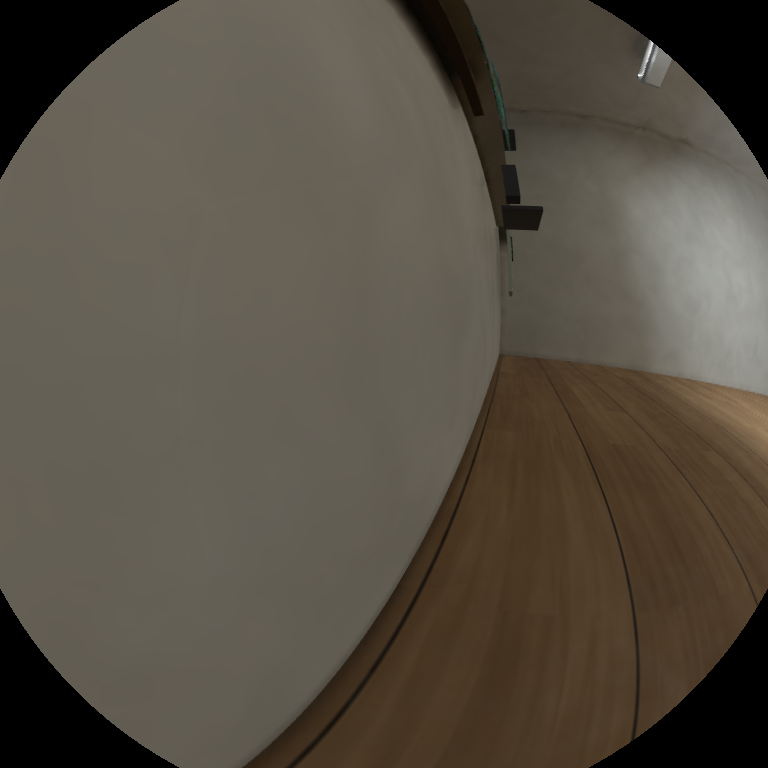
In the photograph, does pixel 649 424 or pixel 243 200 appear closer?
pixel 243 200

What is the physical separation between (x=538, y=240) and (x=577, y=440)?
2.710 metres

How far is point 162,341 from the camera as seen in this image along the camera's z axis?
70 mm

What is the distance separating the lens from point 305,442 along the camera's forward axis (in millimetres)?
149

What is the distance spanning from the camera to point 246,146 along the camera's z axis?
2.99 inches

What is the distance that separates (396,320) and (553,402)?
1390 millimetres

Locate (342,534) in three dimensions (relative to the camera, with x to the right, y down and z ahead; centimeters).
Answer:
(-3.5, 12.7, 19.5)

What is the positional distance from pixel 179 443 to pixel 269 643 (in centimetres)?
17.0

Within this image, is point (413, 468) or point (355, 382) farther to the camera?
point (413, 468)

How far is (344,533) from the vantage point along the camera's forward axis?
198 mm

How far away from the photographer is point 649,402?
3.693 ft

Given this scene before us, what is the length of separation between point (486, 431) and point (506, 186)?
1096 mm

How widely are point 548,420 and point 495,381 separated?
2.351ft

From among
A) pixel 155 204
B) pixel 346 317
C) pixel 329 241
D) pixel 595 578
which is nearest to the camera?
pixel 155 204

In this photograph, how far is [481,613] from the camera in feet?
0.949

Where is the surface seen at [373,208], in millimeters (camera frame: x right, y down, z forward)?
(-9, -145, 184)

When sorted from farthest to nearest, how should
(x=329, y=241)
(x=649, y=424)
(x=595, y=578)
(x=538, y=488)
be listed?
1. (x=649, y=424)
2. (x=538, y=488)
3. (x=595, y=578)
4. (x=329, y=241)

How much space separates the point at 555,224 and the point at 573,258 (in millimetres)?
463

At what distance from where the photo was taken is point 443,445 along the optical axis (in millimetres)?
502

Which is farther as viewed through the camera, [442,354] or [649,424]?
[649,424]

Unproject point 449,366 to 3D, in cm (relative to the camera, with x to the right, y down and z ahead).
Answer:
(12.0, -3.2, 46.9)

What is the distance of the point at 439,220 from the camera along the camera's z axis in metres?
0.350

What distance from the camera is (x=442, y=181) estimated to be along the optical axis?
0.359m
